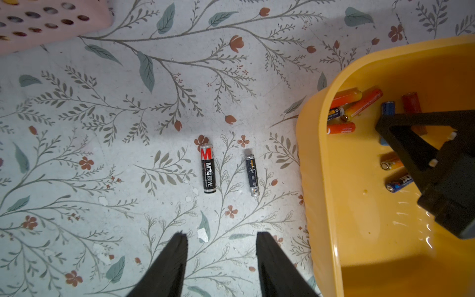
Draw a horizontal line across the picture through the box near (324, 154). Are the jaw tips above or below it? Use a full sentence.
The jaw tips appear below the box near (324, 154) in the picture.
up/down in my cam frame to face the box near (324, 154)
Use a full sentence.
In the gripper's camera frame, the direction toward the box is up.
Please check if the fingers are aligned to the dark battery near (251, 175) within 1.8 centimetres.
no
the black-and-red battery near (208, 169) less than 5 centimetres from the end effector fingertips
no
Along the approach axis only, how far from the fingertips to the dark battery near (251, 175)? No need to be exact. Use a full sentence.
The axial distance from the jaws to the dark battery near (251, 175) is 9 centimetres.
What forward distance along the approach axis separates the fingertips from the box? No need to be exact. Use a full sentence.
The approach depth from the fingertips to the box is about 4 centimetres.
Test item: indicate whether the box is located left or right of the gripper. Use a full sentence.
To center on the box, the arm must translate right.
